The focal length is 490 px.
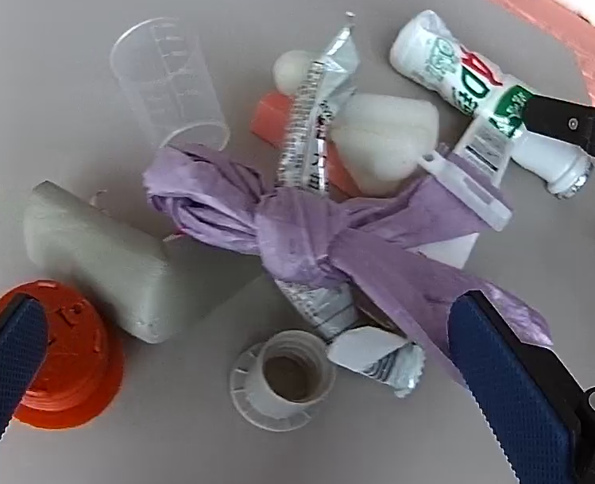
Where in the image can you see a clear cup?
[170, 80]

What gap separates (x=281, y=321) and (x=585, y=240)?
0.199 m

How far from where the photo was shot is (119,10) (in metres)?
0.249

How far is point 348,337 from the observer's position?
0.136 m

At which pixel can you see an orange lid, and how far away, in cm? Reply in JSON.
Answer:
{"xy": [75, 374], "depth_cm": 11.6}

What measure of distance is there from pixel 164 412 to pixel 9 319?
0.071 metres

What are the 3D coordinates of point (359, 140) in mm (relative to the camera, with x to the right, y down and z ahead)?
(23, -36, 174)

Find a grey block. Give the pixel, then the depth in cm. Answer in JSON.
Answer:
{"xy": [110, 259], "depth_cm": 13.0}

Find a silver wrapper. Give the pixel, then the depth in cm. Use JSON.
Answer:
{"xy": [317, 96], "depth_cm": 13.7}

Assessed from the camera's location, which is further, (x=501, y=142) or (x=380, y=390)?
(x=501, y=142)

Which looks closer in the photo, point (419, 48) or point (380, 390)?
point (380, 390)

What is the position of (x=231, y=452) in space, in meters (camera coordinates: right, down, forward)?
(-0.020, 0.069, 0.148)

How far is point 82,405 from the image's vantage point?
0.124 metres

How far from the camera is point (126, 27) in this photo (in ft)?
0.795

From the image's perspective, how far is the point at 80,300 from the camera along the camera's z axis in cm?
12.7

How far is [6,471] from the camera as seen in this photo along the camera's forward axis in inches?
4.71

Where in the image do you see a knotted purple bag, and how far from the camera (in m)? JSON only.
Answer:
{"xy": [313, 235], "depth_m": 0.121}

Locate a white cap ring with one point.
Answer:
(283,378)

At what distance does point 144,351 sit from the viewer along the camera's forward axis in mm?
156

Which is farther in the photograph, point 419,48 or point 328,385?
point 419,48

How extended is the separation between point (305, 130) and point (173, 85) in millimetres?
72

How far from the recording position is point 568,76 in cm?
38.2

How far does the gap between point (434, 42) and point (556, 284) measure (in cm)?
14.7
